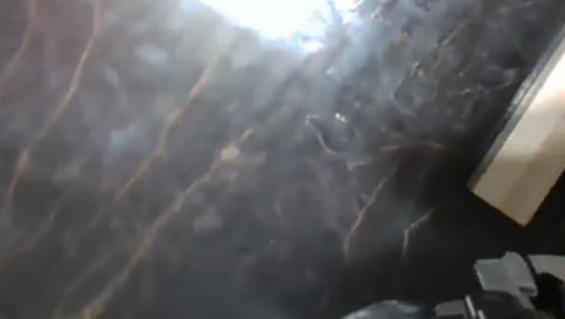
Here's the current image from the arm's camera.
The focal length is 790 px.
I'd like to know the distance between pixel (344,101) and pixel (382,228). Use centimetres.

5.2 cm.

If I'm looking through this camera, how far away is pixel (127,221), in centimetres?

31.6 cm.

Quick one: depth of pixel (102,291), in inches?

12.7 in.

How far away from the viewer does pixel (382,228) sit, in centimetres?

31.0 cm.

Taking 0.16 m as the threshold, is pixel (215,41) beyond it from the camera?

Yes.

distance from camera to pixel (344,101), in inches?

12.0 in.

